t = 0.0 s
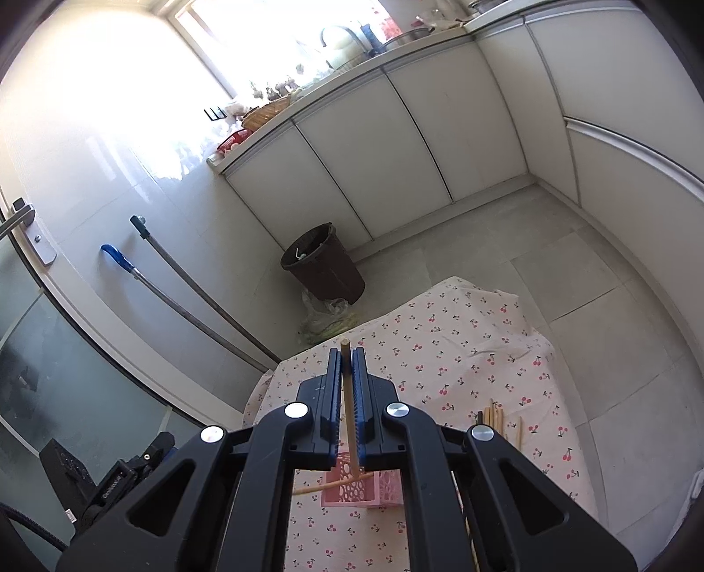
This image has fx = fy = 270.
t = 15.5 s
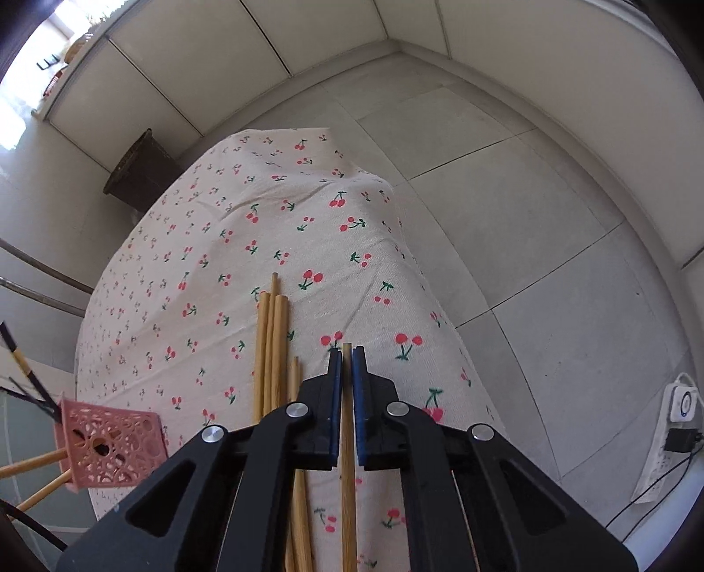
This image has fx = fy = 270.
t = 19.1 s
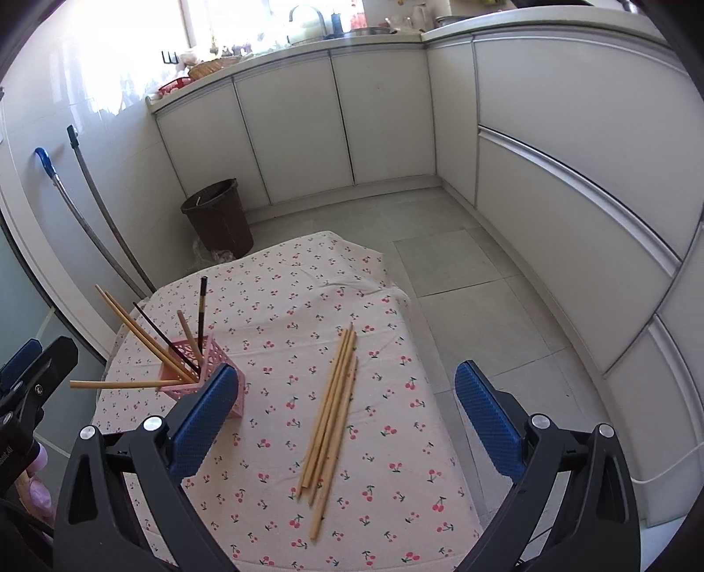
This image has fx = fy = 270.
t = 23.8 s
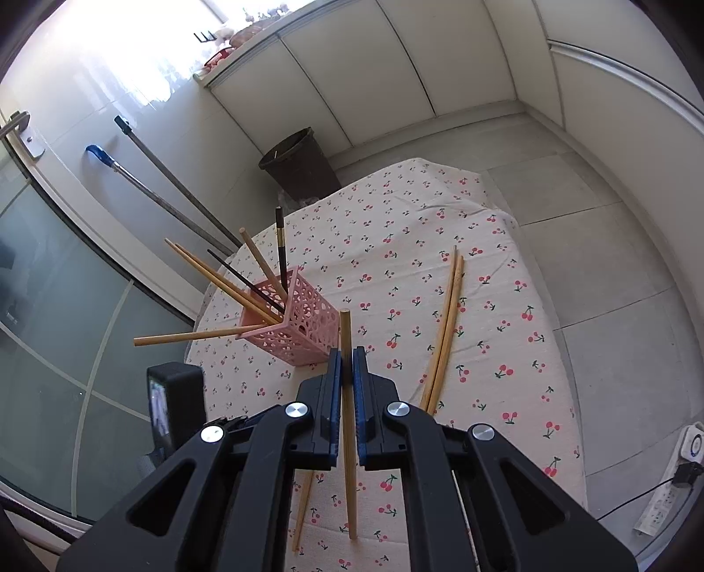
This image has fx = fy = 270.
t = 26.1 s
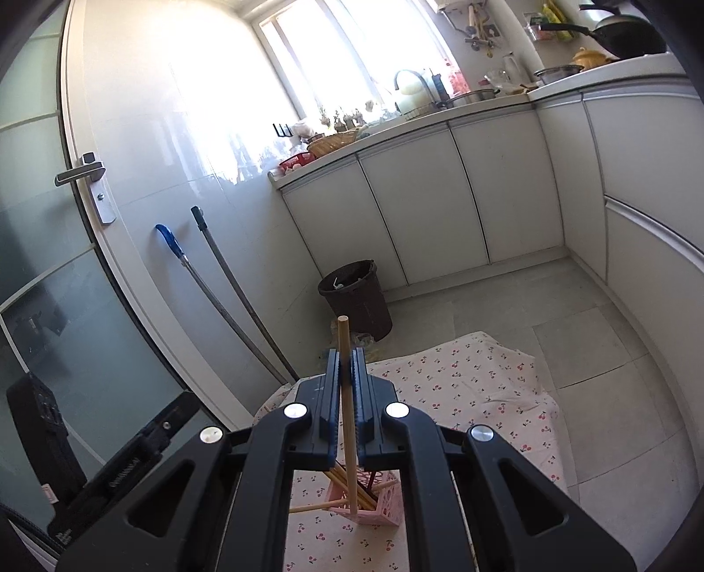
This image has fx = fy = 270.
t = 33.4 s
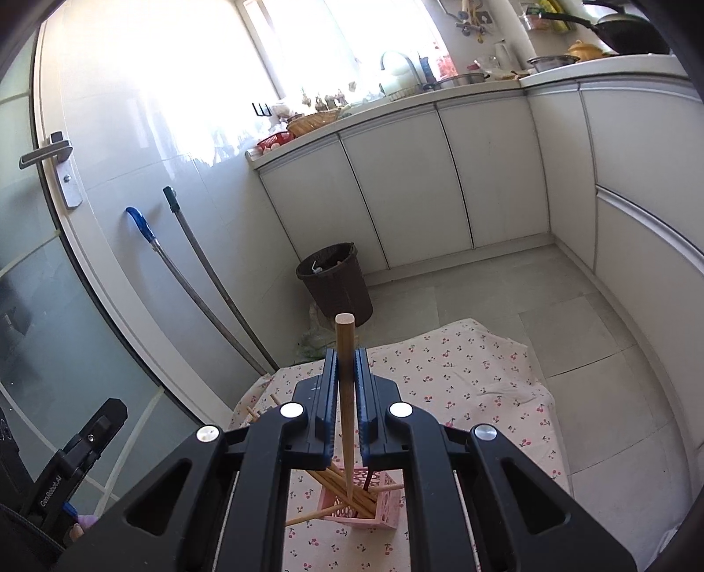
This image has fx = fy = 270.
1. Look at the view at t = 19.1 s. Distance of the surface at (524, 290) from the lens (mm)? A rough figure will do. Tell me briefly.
Approximately 699 millimetres.
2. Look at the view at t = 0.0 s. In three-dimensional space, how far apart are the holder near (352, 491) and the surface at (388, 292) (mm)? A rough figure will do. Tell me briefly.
Approximately 840 millimetres.
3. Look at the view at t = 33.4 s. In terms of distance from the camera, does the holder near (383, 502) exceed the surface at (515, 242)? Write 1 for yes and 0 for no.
0
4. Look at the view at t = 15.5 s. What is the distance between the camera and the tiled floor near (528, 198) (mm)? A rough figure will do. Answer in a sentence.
It's 394 millimetres away.
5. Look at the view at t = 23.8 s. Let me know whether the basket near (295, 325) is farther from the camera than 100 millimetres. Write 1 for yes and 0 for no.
1
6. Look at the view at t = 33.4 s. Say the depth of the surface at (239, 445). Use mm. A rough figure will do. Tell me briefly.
Roughly 68 millimetres.
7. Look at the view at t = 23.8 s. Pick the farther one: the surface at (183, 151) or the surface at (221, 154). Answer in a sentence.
The surface at (221, 154) sits farther back.
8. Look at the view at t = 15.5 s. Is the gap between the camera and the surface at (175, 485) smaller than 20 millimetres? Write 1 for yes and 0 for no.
0
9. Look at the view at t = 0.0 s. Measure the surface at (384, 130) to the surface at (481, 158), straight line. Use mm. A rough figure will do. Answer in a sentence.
That's roughly 415 millimetres.
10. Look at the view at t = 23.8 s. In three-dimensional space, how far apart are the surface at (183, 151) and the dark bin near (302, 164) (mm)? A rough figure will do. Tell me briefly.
Approximately 449 millimetres.
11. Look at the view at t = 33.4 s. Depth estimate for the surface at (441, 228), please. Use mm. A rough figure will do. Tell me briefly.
1085 millimetres.
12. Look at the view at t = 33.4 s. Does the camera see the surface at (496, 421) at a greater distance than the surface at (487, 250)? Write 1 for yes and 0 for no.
0
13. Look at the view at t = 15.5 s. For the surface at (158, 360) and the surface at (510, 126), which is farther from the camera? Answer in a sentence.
That would be the surface at (510, 126).
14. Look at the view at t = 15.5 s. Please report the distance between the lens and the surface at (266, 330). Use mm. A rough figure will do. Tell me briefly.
167 millimetres or so.
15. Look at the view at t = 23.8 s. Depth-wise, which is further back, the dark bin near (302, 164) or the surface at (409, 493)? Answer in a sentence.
The dark bin near (302, 164) is deeper.
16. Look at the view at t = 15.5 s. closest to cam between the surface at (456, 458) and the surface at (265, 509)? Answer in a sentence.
The surface at (265, 509) is nearer.
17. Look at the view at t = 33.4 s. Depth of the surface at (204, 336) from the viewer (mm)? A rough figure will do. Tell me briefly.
Close to 671 millimetres.
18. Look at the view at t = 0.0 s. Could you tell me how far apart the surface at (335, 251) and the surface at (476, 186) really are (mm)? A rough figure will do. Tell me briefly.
Estimated: 670 millimetres.
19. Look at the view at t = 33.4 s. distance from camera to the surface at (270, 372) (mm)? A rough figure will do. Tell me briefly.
Around 891 millimetres.
